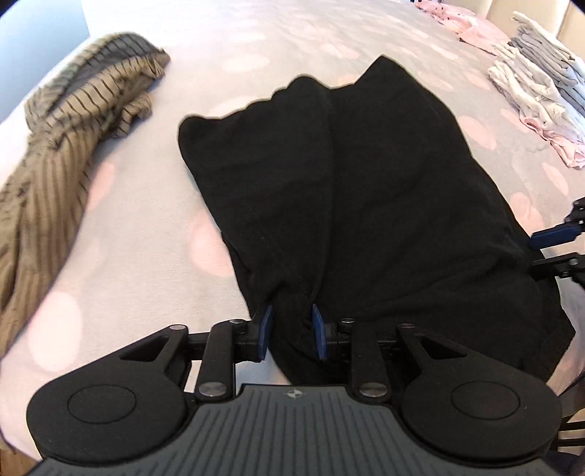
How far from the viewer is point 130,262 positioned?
186 millimetres

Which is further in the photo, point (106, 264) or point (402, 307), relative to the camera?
point (106, 264)

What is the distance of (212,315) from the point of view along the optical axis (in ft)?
0.565

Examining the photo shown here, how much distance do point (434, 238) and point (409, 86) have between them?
0.696ft

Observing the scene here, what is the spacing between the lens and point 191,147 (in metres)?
0.225

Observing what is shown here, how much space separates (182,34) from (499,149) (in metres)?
0.683

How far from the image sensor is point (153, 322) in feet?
0.546

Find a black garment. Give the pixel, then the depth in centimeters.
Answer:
(384, 183), 19.8 centimeters

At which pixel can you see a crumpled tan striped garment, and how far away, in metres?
(73,128), 0.189 metres

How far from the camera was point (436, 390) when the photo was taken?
53 millimetres

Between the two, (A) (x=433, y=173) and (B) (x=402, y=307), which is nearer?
(B) (x=402, y=307)

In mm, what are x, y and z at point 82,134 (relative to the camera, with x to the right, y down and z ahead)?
(-215, -111, 198)

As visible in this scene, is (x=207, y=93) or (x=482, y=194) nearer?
(x=482, y=194)

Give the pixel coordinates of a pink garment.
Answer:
[471,26]

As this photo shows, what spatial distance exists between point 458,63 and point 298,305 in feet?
2.271

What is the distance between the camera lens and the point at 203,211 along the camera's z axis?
0.210 metres

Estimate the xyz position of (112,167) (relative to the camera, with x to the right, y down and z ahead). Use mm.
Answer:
(-191, -81, 233)

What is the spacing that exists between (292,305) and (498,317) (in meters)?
0.145

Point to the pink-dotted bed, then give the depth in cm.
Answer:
(146, 274), 18.3 cm

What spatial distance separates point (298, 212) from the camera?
0.585 ft

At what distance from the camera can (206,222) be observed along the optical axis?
0.205 metres
